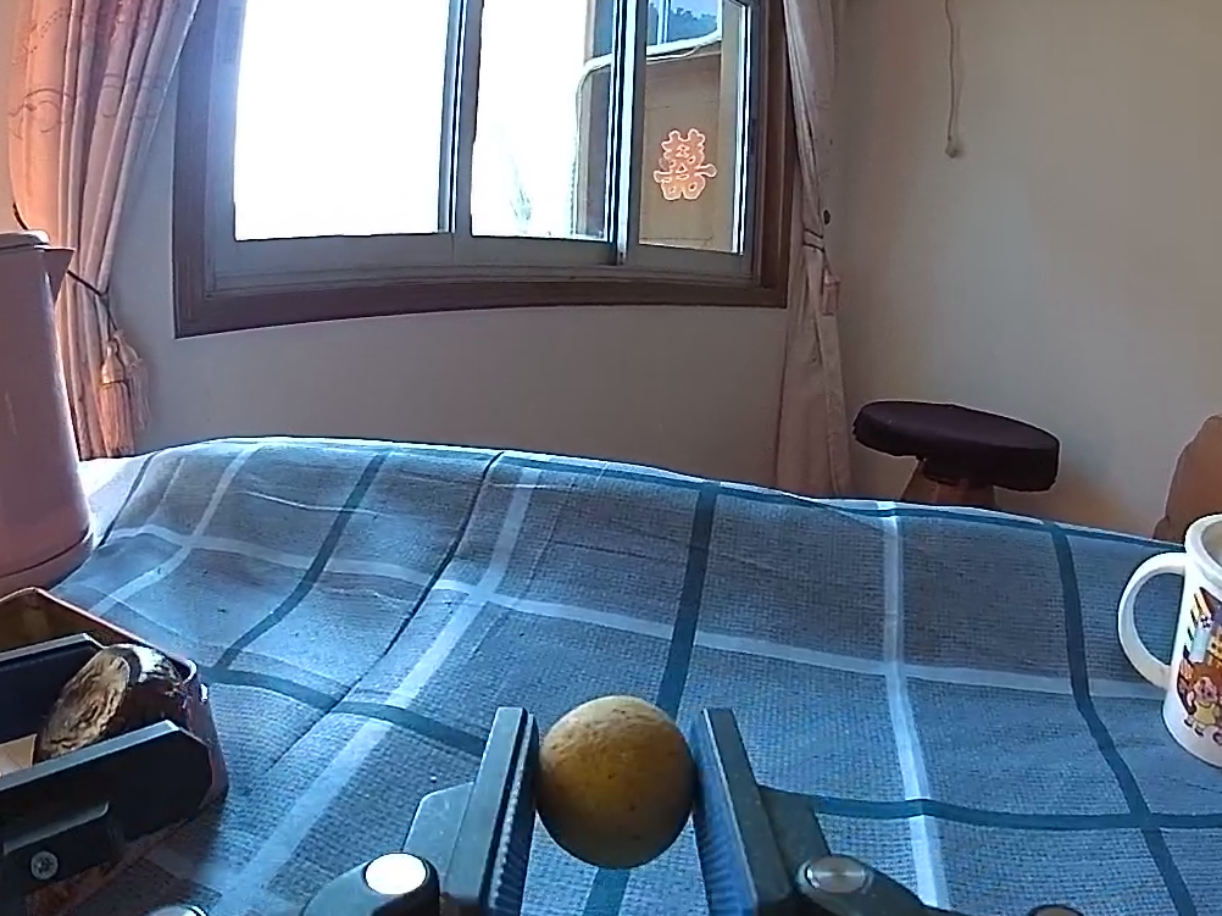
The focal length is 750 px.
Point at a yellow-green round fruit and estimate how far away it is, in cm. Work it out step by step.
Location: (614, 766)
Edges: (538, 774), (693, 787)
Span in pixels = sqrt((693 - 538)^2 + (787 - 774)^2) = 156 px
Real span ≈ 2.3 cm
Depth = focal length * real span / span in pixels = 750 * 2.3 / 156 = 11.1 cm
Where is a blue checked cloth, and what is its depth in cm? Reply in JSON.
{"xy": [425, 568], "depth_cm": 39.8}
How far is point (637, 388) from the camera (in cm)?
190.3
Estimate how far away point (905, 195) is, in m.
2.180
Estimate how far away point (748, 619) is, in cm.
36.6
